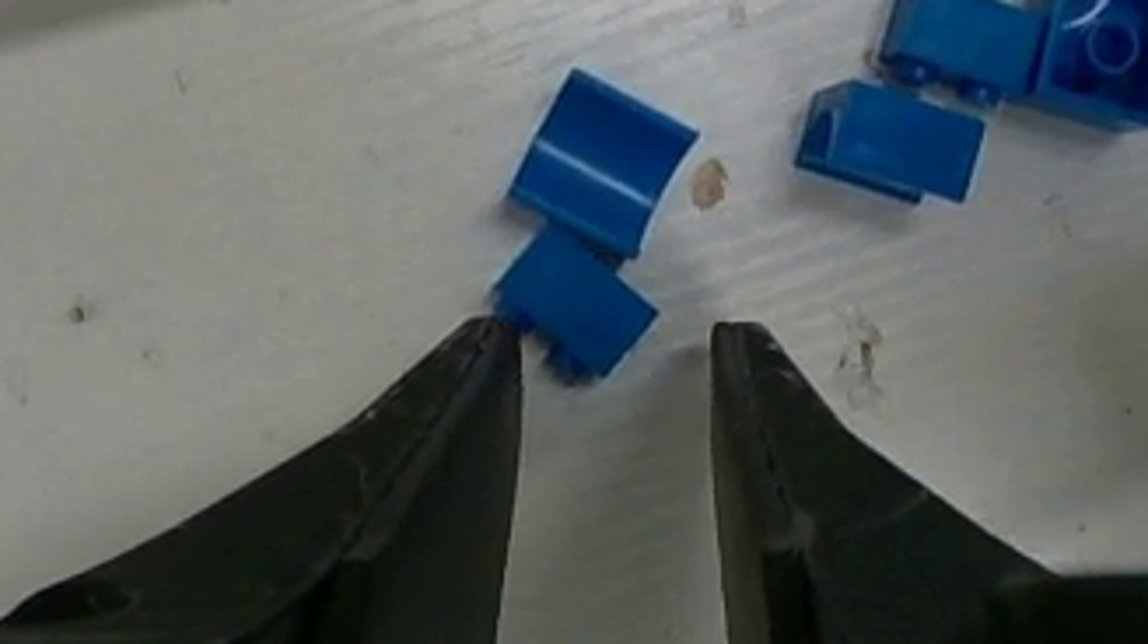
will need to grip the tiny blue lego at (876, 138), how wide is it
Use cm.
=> 1.0 cm
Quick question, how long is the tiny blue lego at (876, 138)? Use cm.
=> 2.0 cm
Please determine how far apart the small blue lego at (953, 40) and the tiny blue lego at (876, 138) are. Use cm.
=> 1.8 cm
